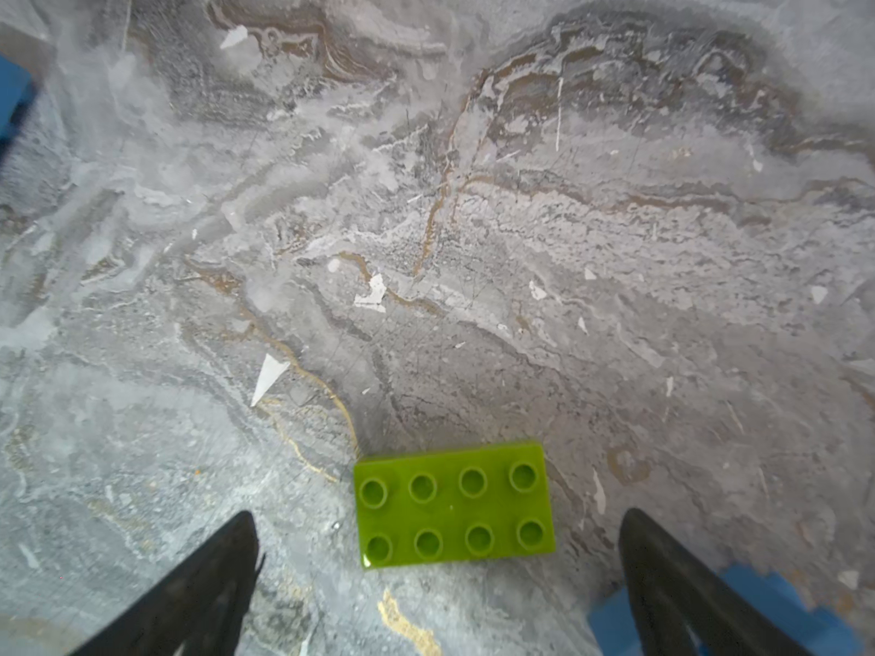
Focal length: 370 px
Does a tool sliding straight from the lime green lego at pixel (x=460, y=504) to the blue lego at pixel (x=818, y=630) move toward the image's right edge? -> yes
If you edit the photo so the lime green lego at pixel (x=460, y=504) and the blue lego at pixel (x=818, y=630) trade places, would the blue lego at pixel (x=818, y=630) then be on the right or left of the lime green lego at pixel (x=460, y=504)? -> left
